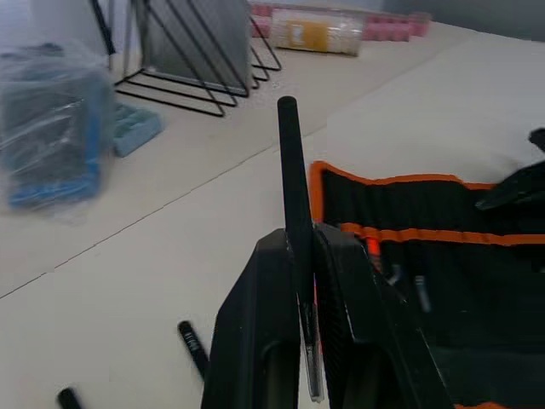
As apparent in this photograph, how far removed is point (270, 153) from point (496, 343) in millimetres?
240

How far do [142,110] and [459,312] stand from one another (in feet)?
1.151

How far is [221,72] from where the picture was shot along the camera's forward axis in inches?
16.54

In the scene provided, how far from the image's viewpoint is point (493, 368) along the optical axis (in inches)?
7.04

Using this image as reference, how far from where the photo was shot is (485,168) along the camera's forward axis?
306mm

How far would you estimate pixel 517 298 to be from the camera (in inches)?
8.16

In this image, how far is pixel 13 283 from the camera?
0.239 m

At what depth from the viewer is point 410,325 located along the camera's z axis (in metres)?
0.061

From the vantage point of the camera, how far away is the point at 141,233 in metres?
0.271

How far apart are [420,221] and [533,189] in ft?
0.297

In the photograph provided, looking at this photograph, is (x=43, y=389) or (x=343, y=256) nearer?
(x=343, y=256)

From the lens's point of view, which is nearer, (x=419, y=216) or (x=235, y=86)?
(x=419, y=216)

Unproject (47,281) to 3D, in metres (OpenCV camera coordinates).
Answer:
(-0.161, 0.055, 0.239)

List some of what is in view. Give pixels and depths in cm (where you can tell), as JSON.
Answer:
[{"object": "tweezers", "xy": [294, 205], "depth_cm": 10.0}, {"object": "wire rack", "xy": [192, 51]}]

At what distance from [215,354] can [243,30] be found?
0.396 meters

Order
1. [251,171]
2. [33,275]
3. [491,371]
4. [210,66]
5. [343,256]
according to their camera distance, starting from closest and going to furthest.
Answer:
[343,256]
[491,371]
[33,275]
[251,171]
[210,66]

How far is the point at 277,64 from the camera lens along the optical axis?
1.747ft

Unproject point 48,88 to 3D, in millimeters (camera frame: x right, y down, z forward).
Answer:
(-213, -110, 316)
